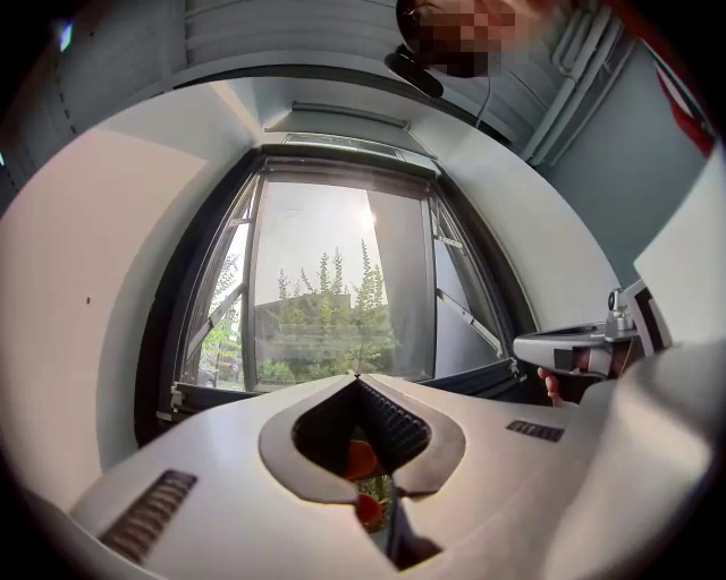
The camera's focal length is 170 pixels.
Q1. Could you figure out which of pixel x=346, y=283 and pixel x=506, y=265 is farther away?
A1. pixel x=346, y=283

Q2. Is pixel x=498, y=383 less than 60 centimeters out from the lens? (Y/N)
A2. Y

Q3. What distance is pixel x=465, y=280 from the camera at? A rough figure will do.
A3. 52 centimeters

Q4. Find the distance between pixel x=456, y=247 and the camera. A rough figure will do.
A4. 55 centimeters

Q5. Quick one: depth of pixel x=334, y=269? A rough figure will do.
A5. 58 centimeters

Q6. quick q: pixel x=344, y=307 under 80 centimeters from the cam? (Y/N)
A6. Y

